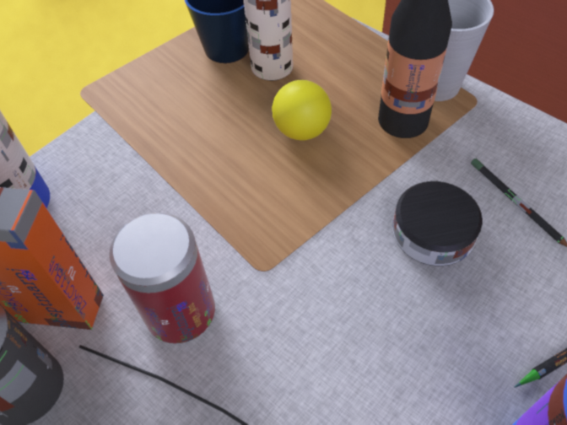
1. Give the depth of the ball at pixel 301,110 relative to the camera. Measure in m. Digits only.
0.611
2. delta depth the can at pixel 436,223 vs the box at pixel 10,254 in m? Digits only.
0.119
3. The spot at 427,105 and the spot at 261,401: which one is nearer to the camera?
spot at 261,401
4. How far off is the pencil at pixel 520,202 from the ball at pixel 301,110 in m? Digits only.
0.250
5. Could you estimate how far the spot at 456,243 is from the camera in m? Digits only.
0.536
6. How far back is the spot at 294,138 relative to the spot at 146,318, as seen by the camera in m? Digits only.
0.150
